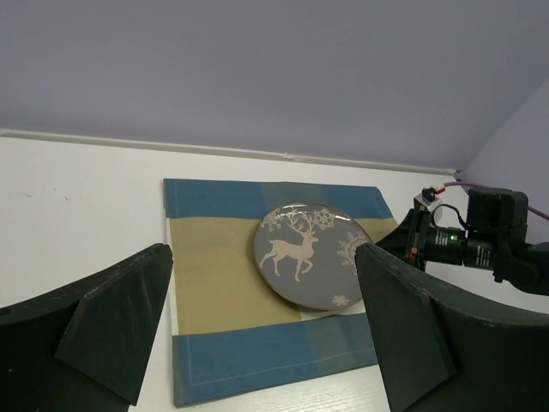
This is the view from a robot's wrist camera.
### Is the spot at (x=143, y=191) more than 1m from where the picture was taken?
no

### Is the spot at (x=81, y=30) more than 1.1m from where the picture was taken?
no

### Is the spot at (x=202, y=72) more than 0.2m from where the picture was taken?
yes

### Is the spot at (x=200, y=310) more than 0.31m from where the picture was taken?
yes

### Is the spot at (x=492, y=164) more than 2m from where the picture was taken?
no

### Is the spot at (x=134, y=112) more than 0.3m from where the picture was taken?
yes

